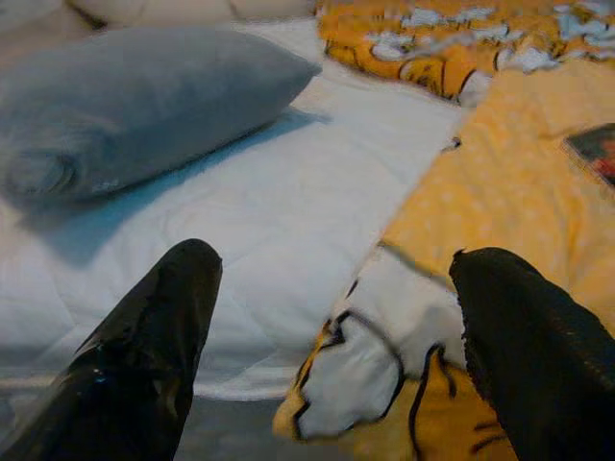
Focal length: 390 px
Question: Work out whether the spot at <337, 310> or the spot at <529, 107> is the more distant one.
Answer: The spot at <529, 107>.

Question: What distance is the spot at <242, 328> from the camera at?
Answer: 35.4 cm.

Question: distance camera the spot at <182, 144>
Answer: 45.8 cm.

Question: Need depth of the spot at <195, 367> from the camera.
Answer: 7.8 cm.

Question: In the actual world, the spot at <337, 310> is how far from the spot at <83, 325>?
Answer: 23.4 cm.

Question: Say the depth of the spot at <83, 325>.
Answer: 36.0 cm.

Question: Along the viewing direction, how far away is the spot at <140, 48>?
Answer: 43.0 cm.

